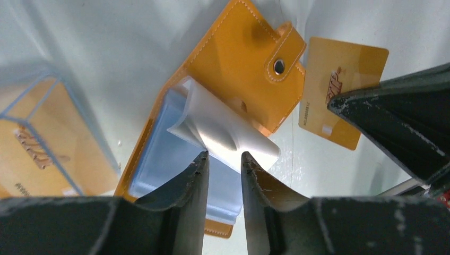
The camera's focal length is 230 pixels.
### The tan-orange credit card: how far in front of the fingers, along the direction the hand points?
54 mm

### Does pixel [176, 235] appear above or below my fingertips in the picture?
below

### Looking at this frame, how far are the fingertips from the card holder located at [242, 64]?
67 mm

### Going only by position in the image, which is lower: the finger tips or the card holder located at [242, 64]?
the finger tips

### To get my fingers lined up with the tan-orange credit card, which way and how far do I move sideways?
right: 84 mm

